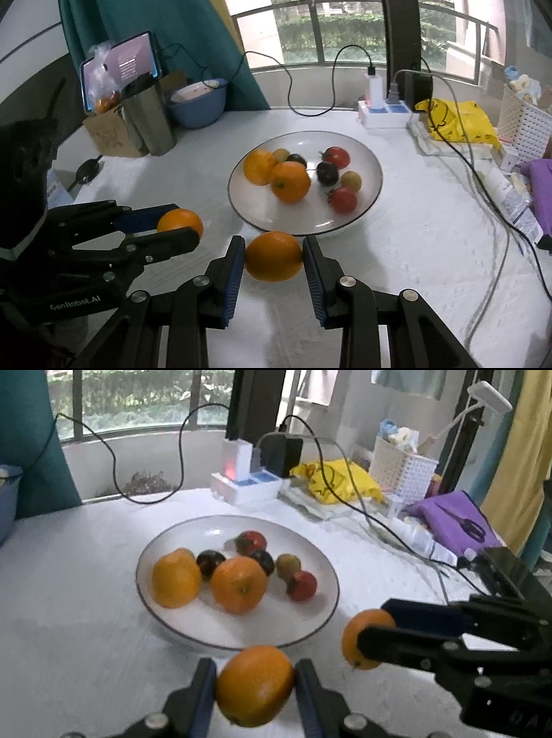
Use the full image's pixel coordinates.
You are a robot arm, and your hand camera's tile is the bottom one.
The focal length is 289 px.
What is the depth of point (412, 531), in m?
0.353
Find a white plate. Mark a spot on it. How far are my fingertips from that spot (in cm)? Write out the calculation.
Where the fingertips would meet: at (252, 671), depth ~ 13.1 cm
White plate: at (321, 617), depth ~ 22.6 cm
Ahead = object depth - fingertip depth = 22.6 - 13.1 = 9.5 cm
Right of the fingertips ~ 5.4 cm
Down from the fingertips ~ -1.8 cm
Distance = sqrt(ahead**2 + right**2 + down**2) = sqrt(9.5**2 + 5.4**2 + (-1.8)**2) = 11.1 cm
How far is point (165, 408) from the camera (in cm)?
152.3
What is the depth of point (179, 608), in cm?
23.0
